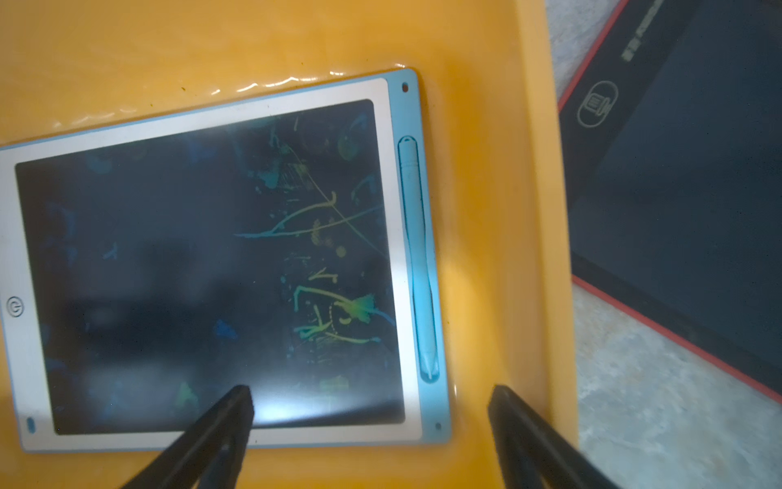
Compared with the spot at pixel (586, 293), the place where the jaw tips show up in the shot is lower.
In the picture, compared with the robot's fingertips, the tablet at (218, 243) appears higher.
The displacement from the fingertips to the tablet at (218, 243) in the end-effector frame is 3 inches to the left, 1 inch up and 2 inches forward.
